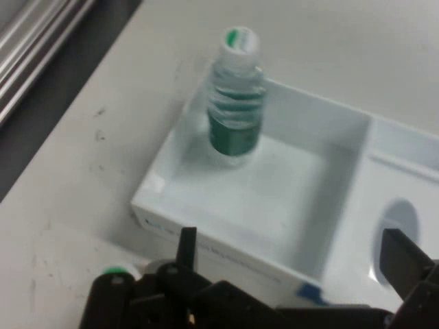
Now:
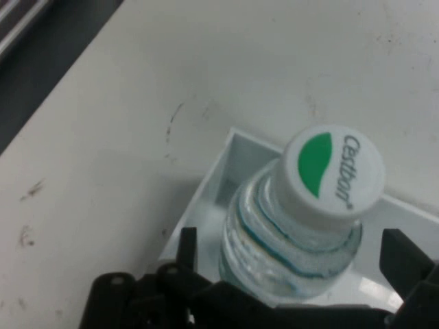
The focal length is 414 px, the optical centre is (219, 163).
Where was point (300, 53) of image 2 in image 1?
[258, 18]
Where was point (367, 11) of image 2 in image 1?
out of view
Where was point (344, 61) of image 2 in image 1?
[285, 21]
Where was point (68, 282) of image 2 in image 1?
[127, 146]
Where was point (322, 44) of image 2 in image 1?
[271, 12]
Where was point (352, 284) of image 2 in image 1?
[288, 142]
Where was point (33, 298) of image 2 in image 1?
[108, 154]
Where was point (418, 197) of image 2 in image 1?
[328, 95]
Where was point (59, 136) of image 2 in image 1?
[113, 72]
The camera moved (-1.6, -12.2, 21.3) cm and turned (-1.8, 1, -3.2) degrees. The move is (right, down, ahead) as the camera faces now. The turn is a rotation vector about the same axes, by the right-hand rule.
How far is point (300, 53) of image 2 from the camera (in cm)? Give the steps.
In image 1: (258, 18)
Lens distortion: small
With the camera's turn undone = (258, 18) rotated by (1.8, -1, 3.2) degrees = (260, 6)
Shift in y = 6 - 53 = -47 px
Pixels from centre = 6 - 163 = -157 px
Depth = (focal length * move down - pixels from centre * move ahead) / shift = (414 * (-12.2) - (-157) * 21.3) / (-47) = (-5050.8 - (-3344.1)) / (-47) = -1706.7 / (-47) = 36.3 cm
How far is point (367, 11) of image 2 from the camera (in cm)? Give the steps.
In image 1: out of view, so can't triangulate
Depth by eye: about 39.3 cm
